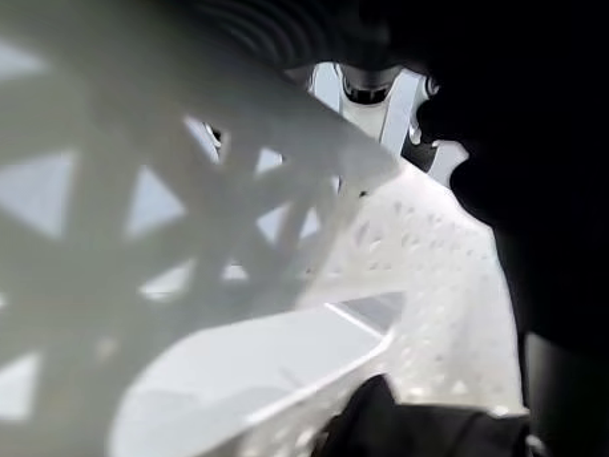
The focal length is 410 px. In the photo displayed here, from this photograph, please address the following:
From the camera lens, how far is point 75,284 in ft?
0.23

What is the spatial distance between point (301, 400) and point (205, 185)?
9.4 cm

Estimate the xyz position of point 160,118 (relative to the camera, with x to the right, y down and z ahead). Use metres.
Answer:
(-0.023, -0.017, 0.068)

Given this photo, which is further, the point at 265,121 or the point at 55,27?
the point at 265,121

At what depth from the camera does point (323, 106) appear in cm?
9.6

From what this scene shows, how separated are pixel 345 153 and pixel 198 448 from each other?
0.303ft

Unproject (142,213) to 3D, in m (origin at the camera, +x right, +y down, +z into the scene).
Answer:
(-0.028, -0.003, 0.073)

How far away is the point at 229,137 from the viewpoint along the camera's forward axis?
0.08 meters

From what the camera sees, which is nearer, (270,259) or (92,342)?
(92,342)

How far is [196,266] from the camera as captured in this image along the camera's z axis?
3.56 inches

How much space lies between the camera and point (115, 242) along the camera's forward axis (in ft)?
0.23

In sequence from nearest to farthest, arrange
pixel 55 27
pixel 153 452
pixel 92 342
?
pixel 55 27 < pixel 92 342 < pixel 153 452

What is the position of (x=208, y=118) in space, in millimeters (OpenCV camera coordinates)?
(-16, -19, 74)

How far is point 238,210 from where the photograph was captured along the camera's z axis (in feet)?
0.30

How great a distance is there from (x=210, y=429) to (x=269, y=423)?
2.9cm

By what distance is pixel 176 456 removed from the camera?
0.11m

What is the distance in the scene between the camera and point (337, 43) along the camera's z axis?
0.07 meters

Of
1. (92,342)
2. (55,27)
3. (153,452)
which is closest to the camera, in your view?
(55,27)

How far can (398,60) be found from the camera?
0.212 feet

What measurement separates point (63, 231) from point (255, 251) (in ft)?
0.15

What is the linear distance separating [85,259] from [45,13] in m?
0.04

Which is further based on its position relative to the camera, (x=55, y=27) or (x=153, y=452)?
(x=153, y=452)
